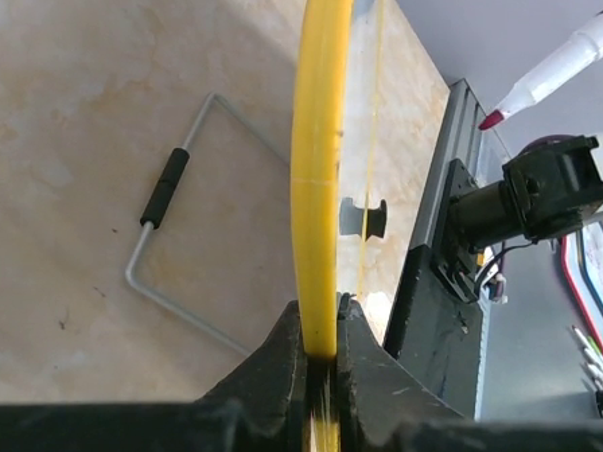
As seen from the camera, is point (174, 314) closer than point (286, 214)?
Yes

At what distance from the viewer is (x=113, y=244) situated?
26.0 centimetres

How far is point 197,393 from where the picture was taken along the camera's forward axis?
26.5cm

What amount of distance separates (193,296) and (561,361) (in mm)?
619

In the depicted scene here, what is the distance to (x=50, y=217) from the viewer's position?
0.24 metres

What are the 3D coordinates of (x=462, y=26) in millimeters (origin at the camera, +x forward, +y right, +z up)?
(741, 227, 282)

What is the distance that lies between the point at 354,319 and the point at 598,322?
951mm

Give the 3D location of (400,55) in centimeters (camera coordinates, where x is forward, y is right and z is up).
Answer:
(63.8, 12.0, 20.5)

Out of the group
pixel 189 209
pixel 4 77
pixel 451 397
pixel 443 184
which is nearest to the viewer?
pixel 4 77

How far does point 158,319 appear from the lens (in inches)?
10.38

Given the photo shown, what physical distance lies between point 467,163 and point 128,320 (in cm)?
53.1

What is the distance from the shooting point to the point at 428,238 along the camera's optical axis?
0.52 m

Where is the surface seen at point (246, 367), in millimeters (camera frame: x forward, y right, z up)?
(94, -10, -26)

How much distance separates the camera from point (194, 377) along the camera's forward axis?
0.27 m

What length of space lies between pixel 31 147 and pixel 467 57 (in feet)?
2.20

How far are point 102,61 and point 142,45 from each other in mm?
34

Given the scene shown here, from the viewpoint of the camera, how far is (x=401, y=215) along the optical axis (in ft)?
1.64

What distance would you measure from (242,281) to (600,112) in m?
0.67

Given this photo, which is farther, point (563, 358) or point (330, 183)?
point (563, 358)

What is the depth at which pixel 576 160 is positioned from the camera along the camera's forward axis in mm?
469

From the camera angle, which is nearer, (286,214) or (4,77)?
(4,77)

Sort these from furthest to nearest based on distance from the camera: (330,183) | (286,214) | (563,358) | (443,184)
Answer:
(563,358) → (443,184) → (286,214) → (330,183)

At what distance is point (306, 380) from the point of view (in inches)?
3.49
